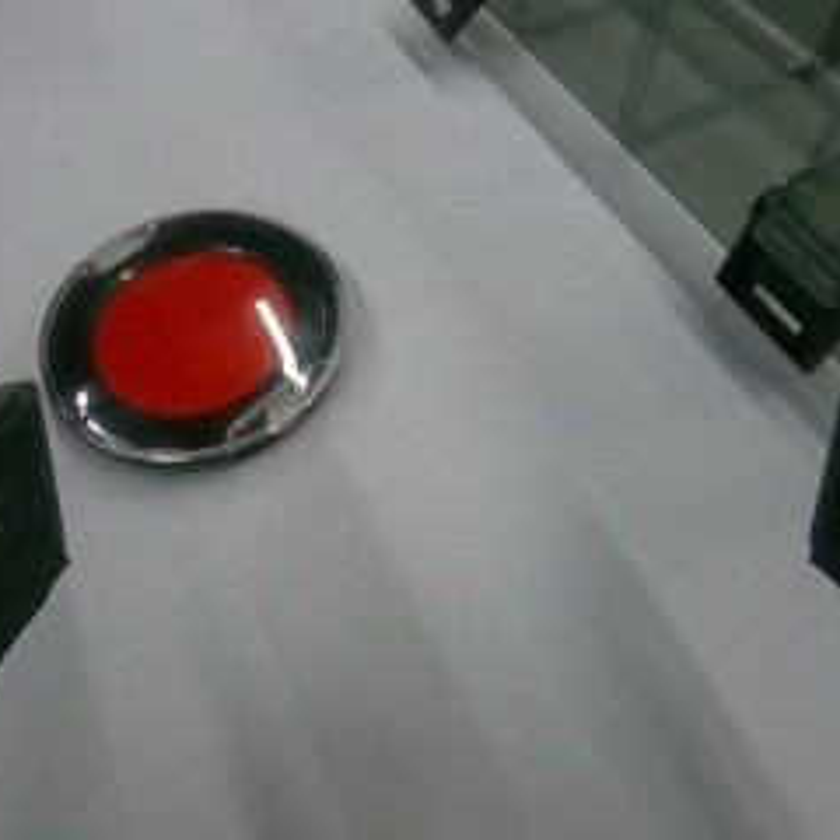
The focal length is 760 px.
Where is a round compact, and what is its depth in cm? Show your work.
Position in the image: (197, 309)
Opposite edges: (43, 336), (337, 336)
Span in the image = 337 - 43 = 294 px
Real span: about 5.9 cm
Distance = focal length * real span / span in the image = 760 * 5.9 / 294 = 15.3 cm
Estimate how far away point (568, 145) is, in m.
0.18
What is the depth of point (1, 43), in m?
0.22
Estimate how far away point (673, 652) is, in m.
0.12
